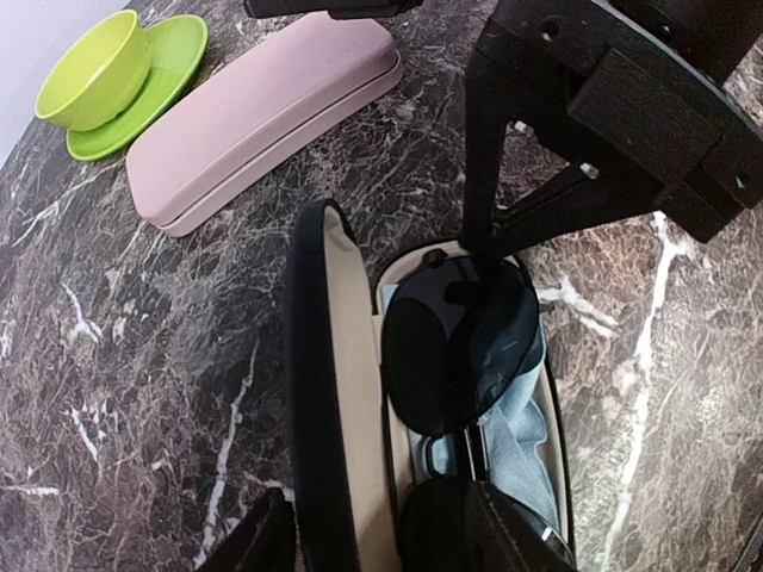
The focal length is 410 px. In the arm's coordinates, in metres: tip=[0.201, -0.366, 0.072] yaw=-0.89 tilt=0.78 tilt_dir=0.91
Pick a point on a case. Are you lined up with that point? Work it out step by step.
Case: at (322, 68)
Spot straight below the gripper: (381, 503)
Gap right in the image ~ -0.032 m
Gap up in the image ~ 0.184 m
Image right, in the arm's axes = (cos(yaw), sin(yaw)) = (cos(-0.89), sin(-0.89)) = (0.629, -0.777)
Image up, in the arm's axes = (-sin(yaw), cos(yaw)) = (0.777, 0.629)
Move = gap right * image right + gap up * image up = -0.032 * (0.629, -0.777) + 0.184 * (0.777, 0.629) = (0.123, 0.141) m
New position = tip + move = (0.201, -0.366) + (0.123, 0.141) = (0.324, -0.225) m
Length of the move = sqrt(0.123**2 + 0.141**2) = 0.187 m
Lined up (within 0.02 m)? 0.187 >= 0.02, so no
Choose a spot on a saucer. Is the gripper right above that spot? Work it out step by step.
Saucer: at (179, 38)
Spot straight below the gripper: (381, 503)
Gap right in the image ~ -0.172 m
Gap up in the image ~ 0.305 m
Image right, in the arm's axes = (cos(yaw), sin(yaw)) = (cos(-0.89), sin(-0.89)) = (0.629, -0.777)
Image up, in the arm's axes = (-sin(yaw), cos(yaw)) = (0.777, 0.629)
Move = gap right * image right + gap up * image up = -0.172 * (0.629, -0.777) + 0.305 * (0.777, 0.629) = (0.129, 0.325) m
New position = tip + move = (0.201, -0.366) + (0.129, 0.325) = (0.330, -0.041) m
Length of the move = sqrt(0.129**2 + 0.325**2) = 0.350 m
Lined up (within 0.02 m)? 0.350 >= 0.02, so no
